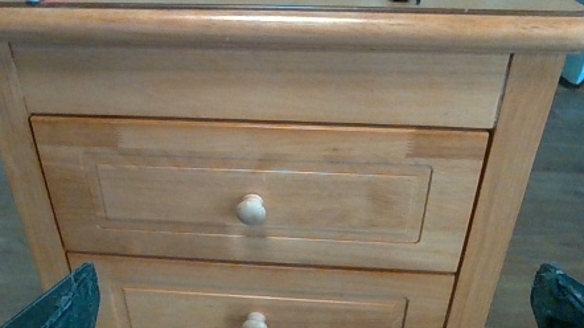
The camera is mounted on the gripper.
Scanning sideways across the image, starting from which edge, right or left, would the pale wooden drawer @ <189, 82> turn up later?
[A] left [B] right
[B]
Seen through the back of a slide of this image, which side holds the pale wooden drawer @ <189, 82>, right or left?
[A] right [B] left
[A]
